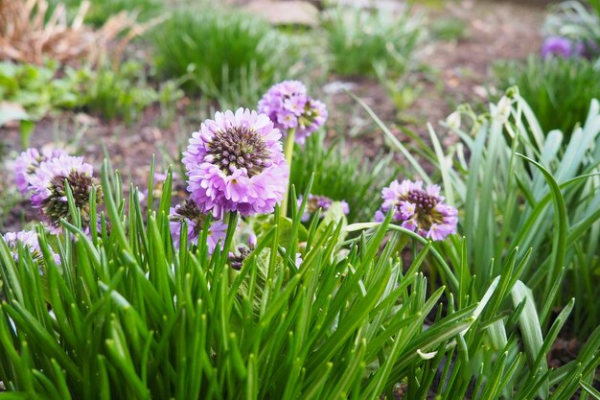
Q1. Estimate, in the real 3D scene, the distance from the surface at (233, 201) to the clump of green leaves @ (223, 54). Measure in millimeters. Return JSON.
A1. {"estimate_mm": 755}

Q2. 2000 millimetres — is the flower stem @ (288, 158) closer than that to the camera? Return JSON.
A2. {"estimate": true}

Q3. Roughly how much farther back than the surface at (268, 181) is the clump of green leaves @ (223, 54), in millimeters? Return JSON.
A3. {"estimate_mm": 722}

Q4. the depth at the surface at (233, 201), in millimeters? Return JSON.
A4. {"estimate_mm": 549}

